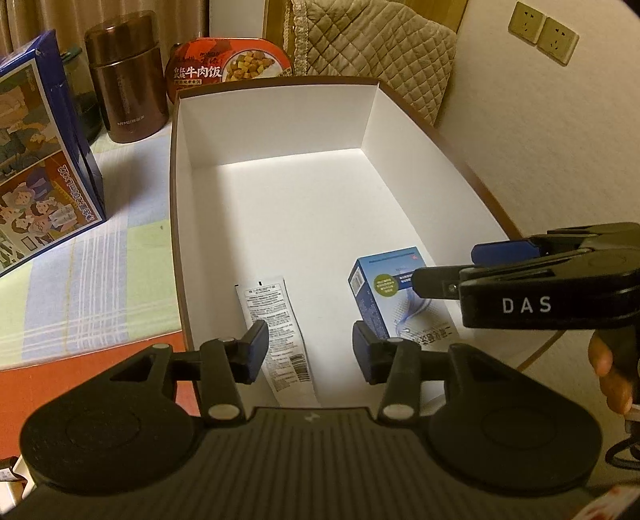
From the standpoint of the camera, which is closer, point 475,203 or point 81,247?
point 475,203

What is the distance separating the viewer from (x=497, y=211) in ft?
0.71

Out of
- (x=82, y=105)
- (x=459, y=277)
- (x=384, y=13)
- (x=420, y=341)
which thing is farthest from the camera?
(x=384, y=13)

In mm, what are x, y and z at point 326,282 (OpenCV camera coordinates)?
(14, 27, 285)

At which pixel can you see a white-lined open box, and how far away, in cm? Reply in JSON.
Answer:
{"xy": [276, 120], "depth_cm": 32.7}

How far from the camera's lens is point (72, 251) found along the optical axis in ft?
0.86

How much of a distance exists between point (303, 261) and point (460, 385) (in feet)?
0.77

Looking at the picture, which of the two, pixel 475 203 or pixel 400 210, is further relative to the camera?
pixel 400 210

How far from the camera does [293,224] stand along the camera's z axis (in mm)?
320

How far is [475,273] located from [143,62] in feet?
1.47

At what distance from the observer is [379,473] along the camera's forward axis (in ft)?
0.14

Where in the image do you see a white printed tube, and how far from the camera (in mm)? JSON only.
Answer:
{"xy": [276, 332], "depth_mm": 241}

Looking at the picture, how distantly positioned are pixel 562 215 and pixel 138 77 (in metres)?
0.84

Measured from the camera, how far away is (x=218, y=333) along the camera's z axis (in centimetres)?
23.4

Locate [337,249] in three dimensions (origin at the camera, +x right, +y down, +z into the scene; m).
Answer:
(0.027, -0.005, 0.309)

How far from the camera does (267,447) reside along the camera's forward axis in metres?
0.05

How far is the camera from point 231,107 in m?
0.29

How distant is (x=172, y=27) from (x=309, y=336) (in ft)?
4.44

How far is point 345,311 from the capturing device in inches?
10.69
